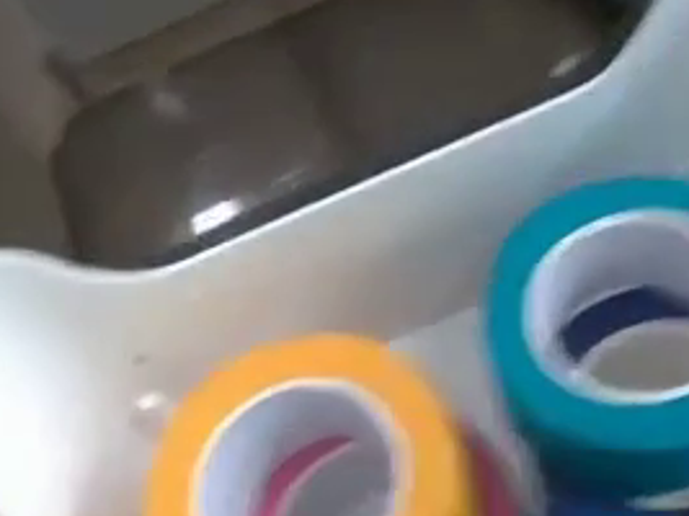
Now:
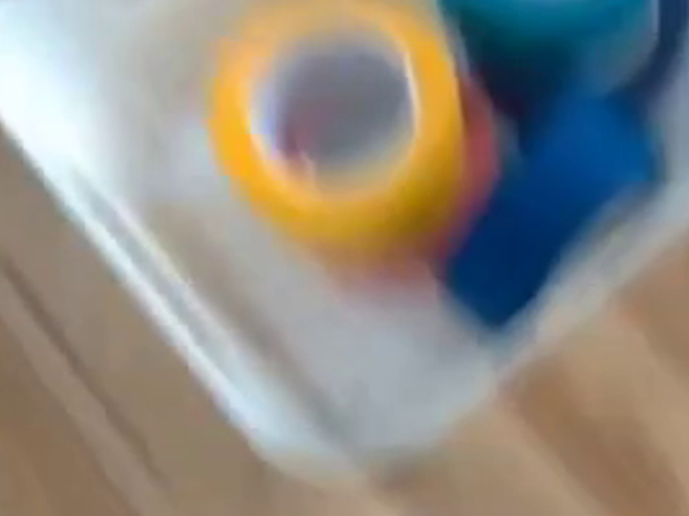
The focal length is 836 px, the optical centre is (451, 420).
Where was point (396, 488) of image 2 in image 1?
out of view
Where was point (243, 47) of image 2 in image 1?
[226, 380]
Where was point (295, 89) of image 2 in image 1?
[271, 441]
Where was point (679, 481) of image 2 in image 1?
out of view
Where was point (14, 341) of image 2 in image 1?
out of view
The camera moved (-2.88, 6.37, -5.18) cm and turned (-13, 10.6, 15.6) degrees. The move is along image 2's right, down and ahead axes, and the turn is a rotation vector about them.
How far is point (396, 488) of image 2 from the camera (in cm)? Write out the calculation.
Same point in image 1: out of view, so can't triangulate
Estimated depth ~ 24.2 cm
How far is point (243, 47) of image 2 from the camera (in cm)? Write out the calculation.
Same point in image 1: (226, 380)
Lens distortion: small
Without the rotation = (226, 380) rotated by (13, -10.6, -15.6) degrees = (11, 269)
Shift in x = 11 - 243 = -232 px
Pixels from centre = 11 - 451 = -440 px
Depth = (focal length * move right - pixels from centre * move ahead) / shift = (836 * (-2.88) - (-440) * (-5.18)) / (-232) = (-2407.68 - 2279.2) / (-232) = -4686.88 / (-232) = 20.2 cm
